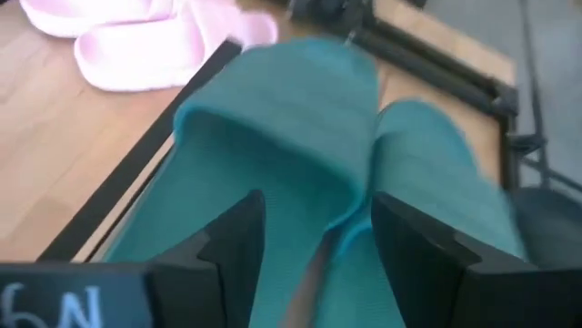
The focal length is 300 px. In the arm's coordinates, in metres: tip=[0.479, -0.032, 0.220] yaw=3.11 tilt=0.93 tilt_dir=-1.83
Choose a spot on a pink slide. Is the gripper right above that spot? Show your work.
Pink slide: at (136, 56)
Where the gripper would land: (278, 249)
Error right in the image ~ -0.151 m
Error up in the image ~ 0.264 m
Image right, in the arm's axes = (cos(yaw), sin(yaw)) = (cos(3.11), sin(3.11)) = (-1.000, 0.032)
Image up, in the arm's axes = (-sin(yaw), cos(yaw)) = (-0.032, -1.000)
Move = error right * image right + error up * image up = -0.151 * (-1.000, 0.032) + 0.264 * (-0.032, -1.000) = (0.143, -0.269) m
Goal = tip + move = (0.479, -0.032) + (0.143, -0.269) = (0.622, -0.301) m
Length of the move = sqrt(0.143**2 + (-0.269)**2) = 0.305 m
Lined up (within 0.02 m)? 0.305 >= 0.02, so no
